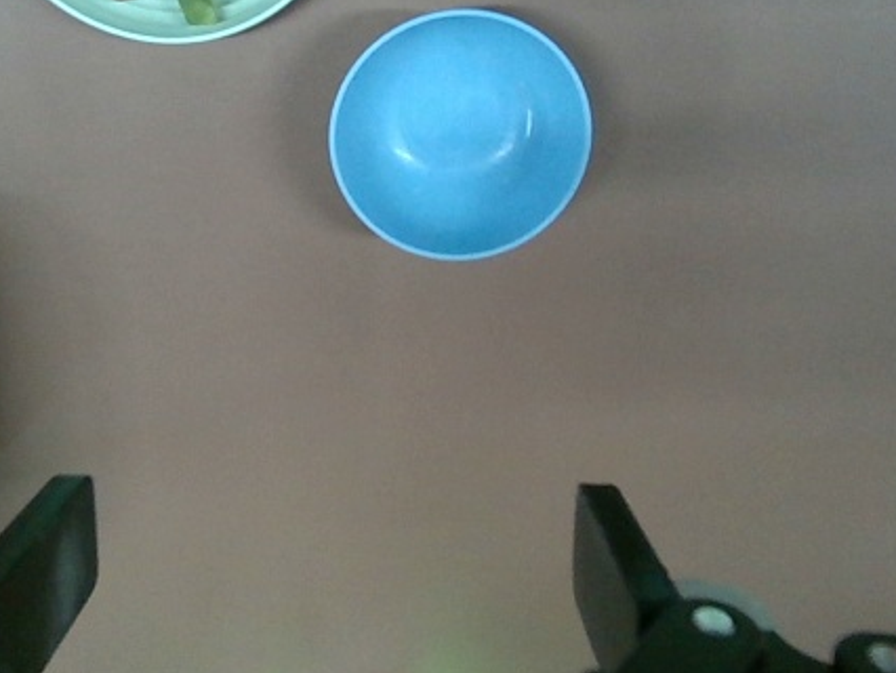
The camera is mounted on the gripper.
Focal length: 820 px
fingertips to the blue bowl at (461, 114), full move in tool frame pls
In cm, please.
5.2 cm to the right, 9.5 cm up and 30.7 cm forward.
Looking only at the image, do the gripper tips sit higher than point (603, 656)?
Yes.
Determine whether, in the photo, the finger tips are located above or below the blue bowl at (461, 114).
Below.
